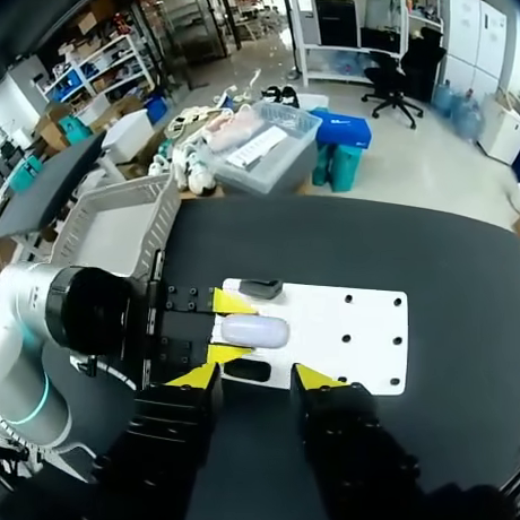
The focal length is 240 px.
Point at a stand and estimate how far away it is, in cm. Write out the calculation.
Location: (261, 288)
Opposite edges: (239, 289), (282, 289)
Apparent size = 282 − 239 = 43 px
Real size ≈ 6.4 cm
Depth = focal length × real size ÷ apparent size = 240 × 6.4 ÷ 43 = 35.7 cm
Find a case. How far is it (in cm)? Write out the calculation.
Location: (253, 332)
Opposite edges: (220, 328), (289, 335)
Apparent size = √((289 − 220)² + (335 − 328)²) = 69 px
Real size ≈ 4.8 cm
Depth = focal length × real size ÷ apparent size = 240 × 4.8 ÷ 69 = 16.7 cm
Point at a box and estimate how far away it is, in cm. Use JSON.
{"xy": [121, 224], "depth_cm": 53.1}
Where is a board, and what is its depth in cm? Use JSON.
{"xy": [364, 332], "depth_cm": 31.5}
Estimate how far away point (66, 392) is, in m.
0.369
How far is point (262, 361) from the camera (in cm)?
33.0
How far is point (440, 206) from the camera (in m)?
1.200
